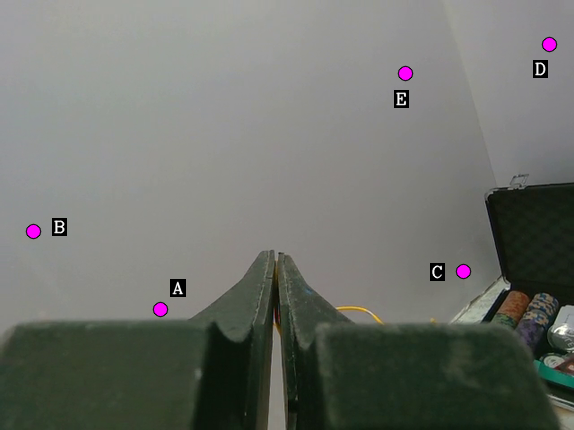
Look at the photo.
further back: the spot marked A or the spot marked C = The spot marked C
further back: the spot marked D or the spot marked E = The spot marked E
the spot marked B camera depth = 44.7 centimeters
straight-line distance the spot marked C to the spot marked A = 62.7 centimeters
